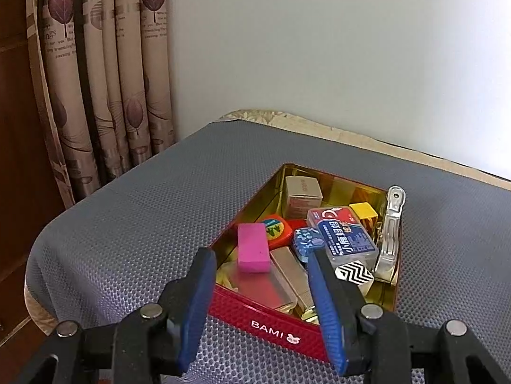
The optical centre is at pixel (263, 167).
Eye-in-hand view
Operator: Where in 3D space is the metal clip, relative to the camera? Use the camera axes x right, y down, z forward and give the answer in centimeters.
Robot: (14.8, 7.0, 30.2)
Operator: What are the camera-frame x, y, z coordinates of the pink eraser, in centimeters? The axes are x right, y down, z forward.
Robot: (-0.7, 7.0, 28.4)
